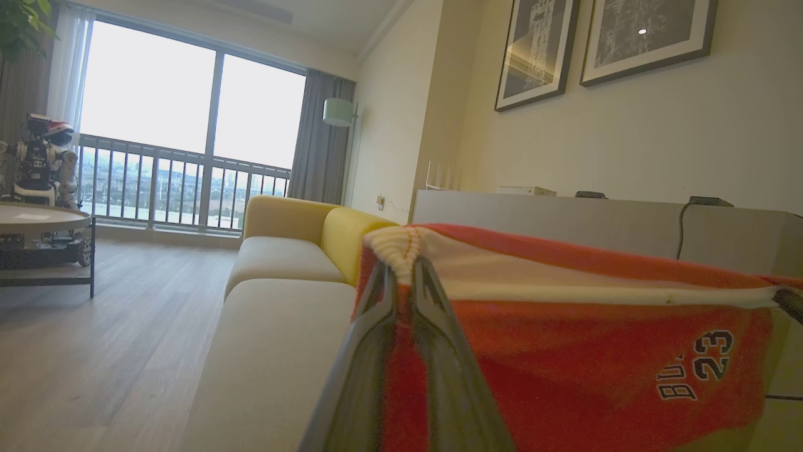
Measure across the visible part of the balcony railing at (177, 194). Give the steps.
True span ≈ 79.6 cm
Edges: (173, 224), (185, 151)
Apparent span = √((185 − 173)² + (224 − 151)²) = 74 px
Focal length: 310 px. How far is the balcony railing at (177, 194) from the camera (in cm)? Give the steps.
Distance from the camera = focal length × true span / apparent span = 310 × 79.6 / 74 = 333.5 cm
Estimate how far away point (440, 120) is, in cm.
190.9
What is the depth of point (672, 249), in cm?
66.7
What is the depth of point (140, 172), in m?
3.109
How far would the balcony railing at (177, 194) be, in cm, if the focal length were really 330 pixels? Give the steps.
Distance from the camera = focal length × true span / apparent span = 330 × 79.6 / 74 = 355.0 cm
